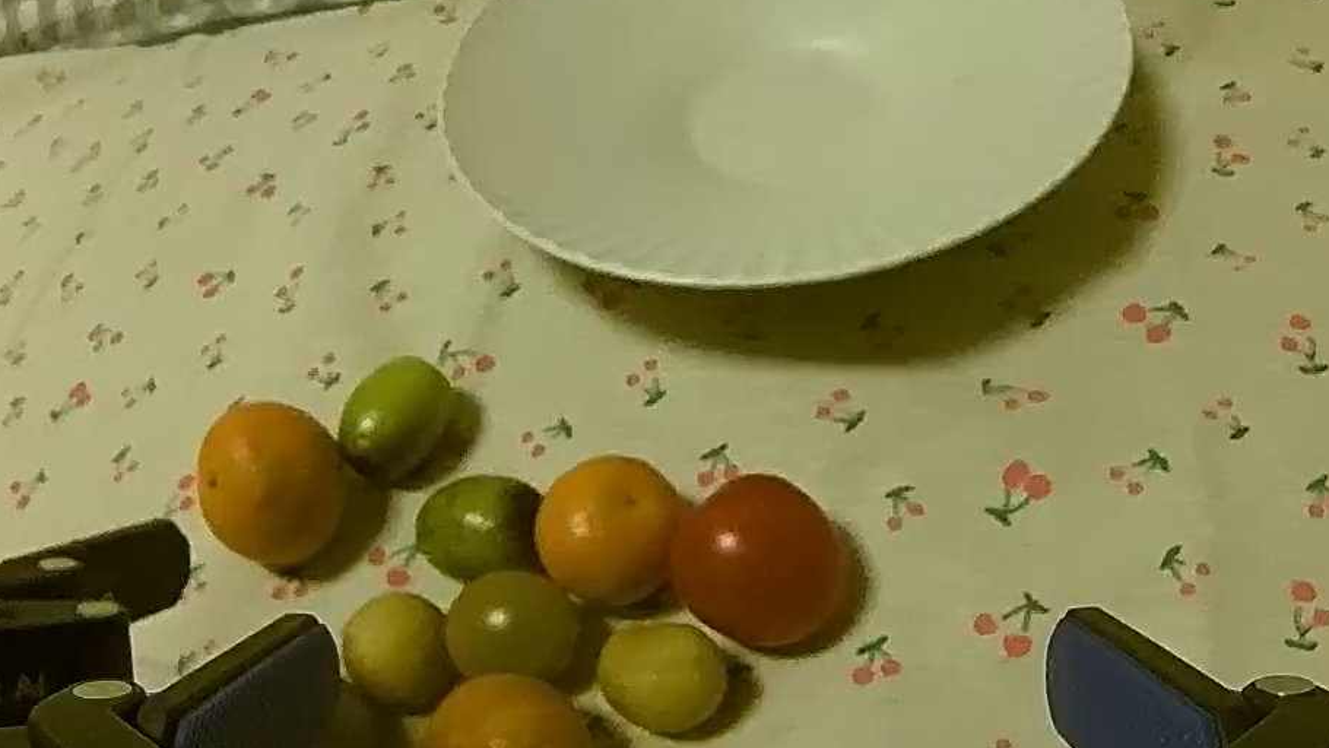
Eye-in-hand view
**Question:** Starting at the large orange at pixel x=267, y=484 in the picture, would you move down or up to reach the olive-green fruit at pixel x=513, y=626?
A) down
B) up
**Answer:** A

**Question:** right or left: where does the red tomato at pixel x=757, y=557 have to go to get to the olive-green fruit at pixel x=513, y=626?
A) left
B) right
**Answer:** A

**Question:** Is the green fruit at pixel x=396, y=418 too wide for a 2 cm grip?
A) No
B) Yes
**Answer:** B

**Question:** To get to the large orange at pixel x=267, y=484 in this view, which way must the red tomato at pixel x=757, y=557 slide, left or right?
A) left
B) right
**Answer:** A

**Question:** The white ribbed plate at pixel x=549, y=170 is fixed in place; which horizontal direction should the red tomato at pixel x=757, y=557 be shifted to reach it?
A) left
B) right
**Answer:** A

